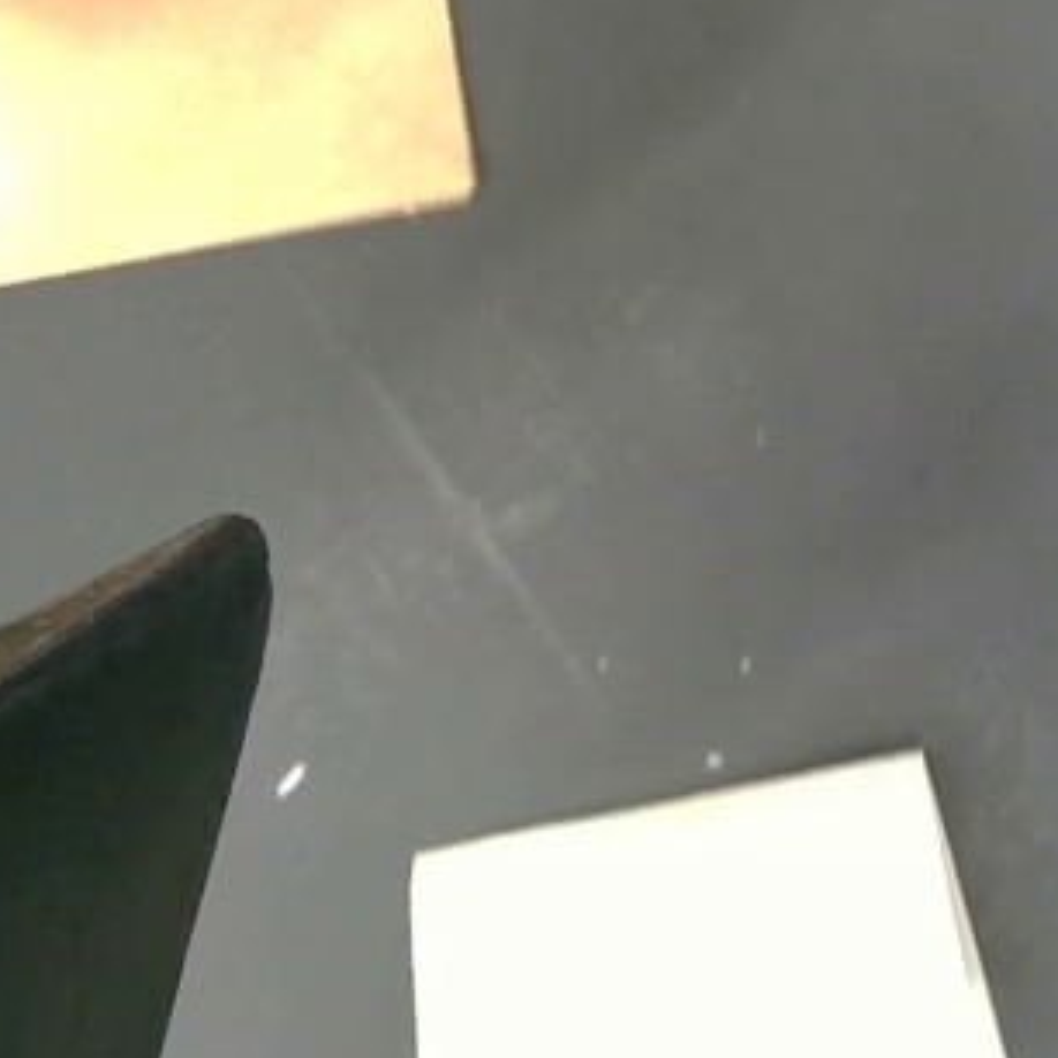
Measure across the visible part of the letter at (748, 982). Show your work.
Real span ≈ 11.0 cm
Edges: (416, 1019), (976, 957)
Apparent span = √((976 − 416)² + (1019 − 957)²) = 563 px
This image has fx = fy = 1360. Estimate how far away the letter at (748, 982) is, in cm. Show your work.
Depth = focal length × real span / apparent span = 1360 × 11.0 / 563 = 26.6 cm
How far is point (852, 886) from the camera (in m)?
0.257
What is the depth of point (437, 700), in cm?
28.3
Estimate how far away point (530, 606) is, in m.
0.281
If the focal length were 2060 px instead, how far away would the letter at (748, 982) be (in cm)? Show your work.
Depth = focal length × real span / apparent span = 2060 × 11.0 / 563 = 40.2 cm
